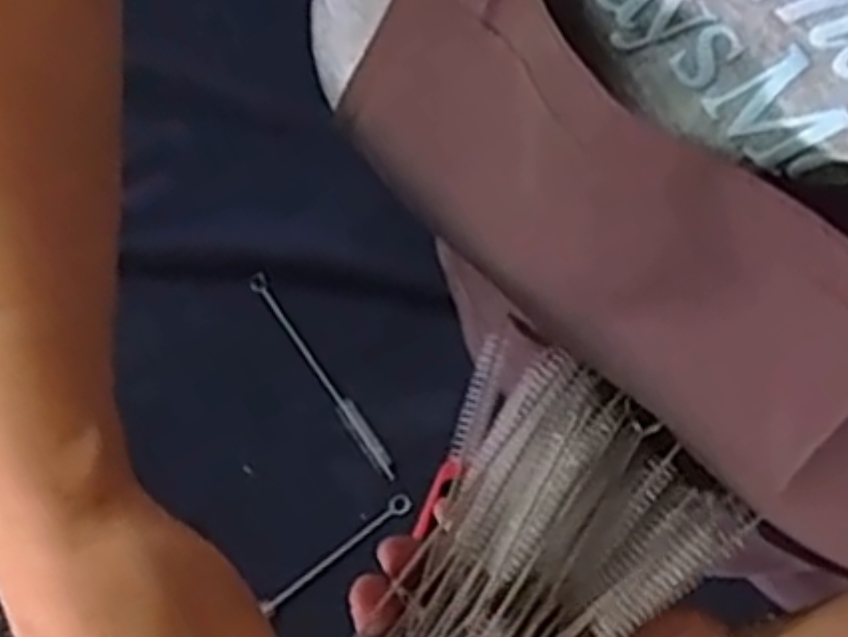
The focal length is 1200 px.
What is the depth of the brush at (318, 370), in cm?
69.9
